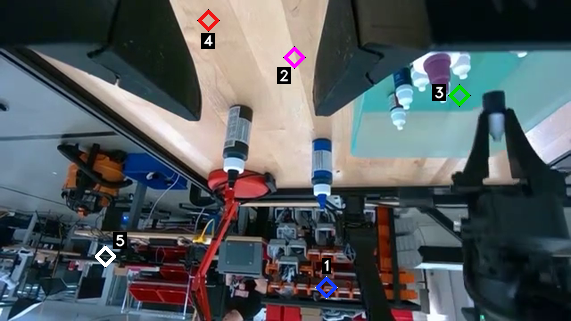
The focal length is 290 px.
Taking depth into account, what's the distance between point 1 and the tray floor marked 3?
190 centimetres
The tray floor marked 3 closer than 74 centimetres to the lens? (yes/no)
Yes
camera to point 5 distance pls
312 centimetres
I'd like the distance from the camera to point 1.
199 centimetres
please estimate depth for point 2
31 centimetres
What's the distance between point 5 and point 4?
361 centimetres
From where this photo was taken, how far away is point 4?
27 centimetres
